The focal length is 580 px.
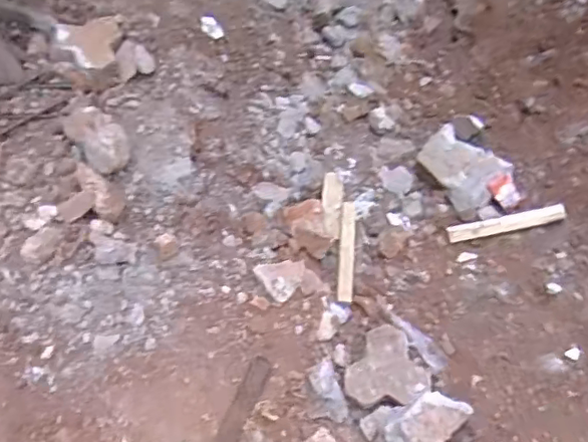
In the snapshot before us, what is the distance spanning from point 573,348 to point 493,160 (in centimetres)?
48.9

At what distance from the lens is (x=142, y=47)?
1.588 meters

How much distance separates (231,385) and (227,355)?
0.228ft

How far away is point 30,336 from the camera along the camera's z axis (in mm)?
1201

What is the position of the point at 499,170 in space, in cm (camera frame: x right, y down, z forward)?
(51.9, -12.8, 147.7)

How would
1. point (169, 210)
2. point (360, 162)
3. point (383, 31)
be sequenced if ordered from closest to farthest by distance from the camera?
point (169, 210) → point (360, 162) → point (383, 31)

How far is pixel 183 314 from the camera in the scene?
4.333 ft

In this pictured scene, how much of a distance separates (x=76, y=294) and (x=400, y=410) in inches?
29.26

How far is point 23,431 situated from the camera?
112.8cm

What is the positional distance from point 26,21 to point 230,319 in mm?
974

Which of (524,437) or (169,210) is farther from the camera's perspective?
(169,210)

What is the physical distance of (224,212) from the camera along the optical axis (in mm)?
1492

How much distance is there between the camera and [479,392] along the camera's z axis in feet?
4.194

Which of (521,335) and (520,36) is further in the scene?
(520,36)

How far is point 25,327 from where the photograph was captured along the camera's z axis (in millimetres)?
1204

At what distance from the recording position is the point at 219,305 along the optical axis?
4.453 feet

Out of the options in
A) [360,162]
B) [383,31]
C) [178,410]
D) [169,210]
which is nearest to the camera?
[178,410]

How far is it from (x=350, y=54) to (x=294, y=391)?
42.73 inches

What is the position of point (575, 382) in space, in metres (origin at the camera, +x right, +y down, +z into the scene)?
(0.595, 0.341, 1.235)

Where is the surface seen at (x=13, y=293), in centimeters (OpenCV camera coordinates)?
(-58.6, 15.2, 121.9)

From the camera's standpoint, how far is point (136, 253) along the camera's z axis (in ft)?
4.377

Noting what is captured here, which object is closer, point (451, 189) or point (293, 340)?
point (293, 340)

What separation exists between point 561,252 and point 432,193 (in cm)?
34.2
